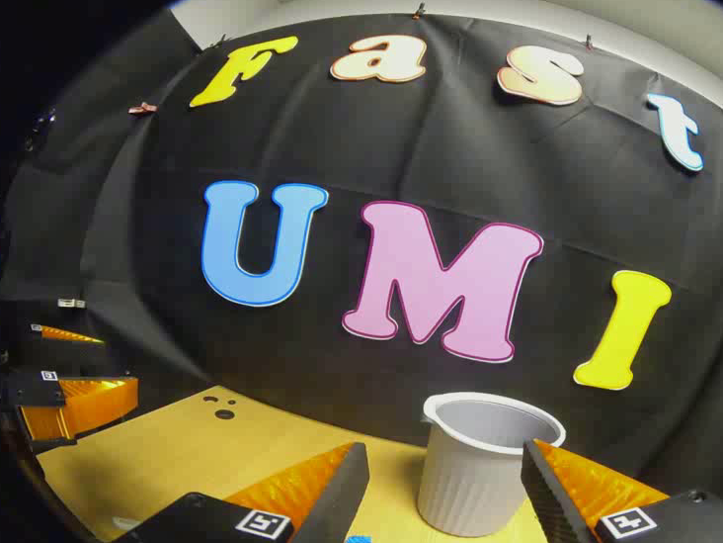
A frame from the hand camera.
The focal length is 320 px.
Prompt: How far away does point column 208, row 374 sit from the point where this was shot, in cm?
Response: 78.8

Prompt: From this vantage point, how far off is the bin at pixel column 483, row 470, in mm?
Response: 301

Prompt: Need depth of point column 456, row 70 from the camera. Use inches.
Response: 22.9

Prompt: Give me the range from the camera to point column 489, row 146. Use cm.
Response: 57.3

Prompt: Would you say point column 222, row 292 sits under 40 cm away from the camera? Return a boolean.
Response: False

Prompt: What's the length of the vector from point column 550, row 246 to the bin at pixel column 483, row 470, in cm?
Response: 47.9

